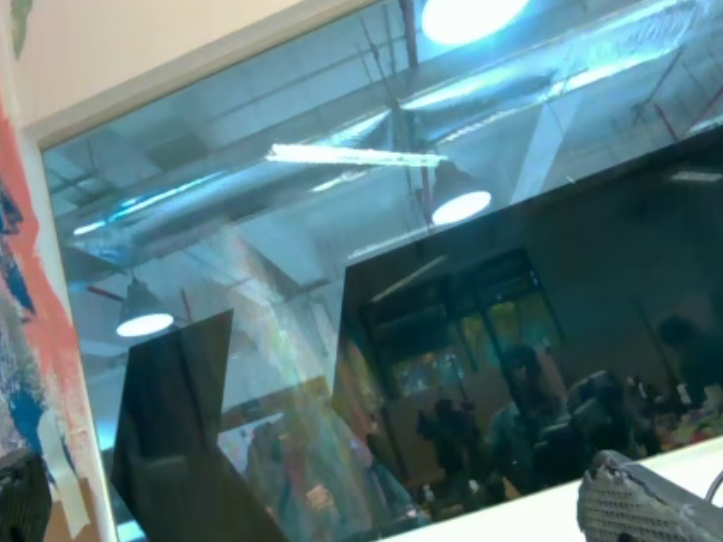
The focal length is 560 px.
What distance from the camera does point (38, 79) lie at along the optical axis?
1054mm

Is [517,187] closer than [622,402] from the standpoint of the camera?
No

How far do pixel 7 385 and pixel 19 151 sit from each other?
0.47 m

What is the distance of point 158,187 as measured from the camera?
102.3 cm

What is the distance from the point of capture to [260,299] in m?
0.95

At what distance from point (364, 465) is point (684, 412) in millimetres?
469

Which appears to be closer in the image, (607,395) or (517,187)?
(607,395)

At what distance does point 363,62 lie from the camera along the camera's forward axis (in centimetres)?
103.2

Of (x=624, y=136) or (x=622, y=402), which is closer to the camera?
(x=622, y=402)

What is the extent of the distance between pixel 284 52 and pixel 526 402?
2.478 feet

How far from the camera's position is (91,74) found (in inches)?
40.74

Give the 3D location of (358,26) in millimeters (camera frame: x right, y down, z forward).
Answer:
(-9, -455, 1048)

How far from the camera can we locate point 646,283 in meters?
0.88

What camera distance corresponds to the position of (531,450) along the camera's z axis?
0.85 m

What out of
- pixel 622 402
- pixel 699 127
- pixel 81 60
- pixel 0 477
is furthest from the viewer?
pixel 81 60

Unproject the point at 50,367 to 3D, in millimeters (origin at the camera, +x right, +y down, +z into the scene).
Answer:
(-509, 159, 863)

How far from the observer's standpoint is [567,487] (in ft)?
2.72

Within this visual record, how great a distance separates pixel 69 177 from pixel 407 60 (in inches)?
26.92

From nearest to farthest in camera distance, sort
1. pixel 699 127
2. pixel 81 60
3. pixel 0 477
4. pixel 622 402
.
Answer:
1. pixel 0 477
2. pixel 622 402
3. pixel 699 127
4. pixel 81 60

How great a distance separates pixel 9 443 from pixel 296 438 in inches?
16.49

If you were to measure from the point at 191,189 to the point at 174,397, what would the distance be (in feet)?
1.24

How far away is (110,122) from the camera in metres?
1.07

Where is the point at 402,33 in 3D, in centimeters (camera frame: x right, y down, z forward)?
(7.2, -43.3, 103.4)
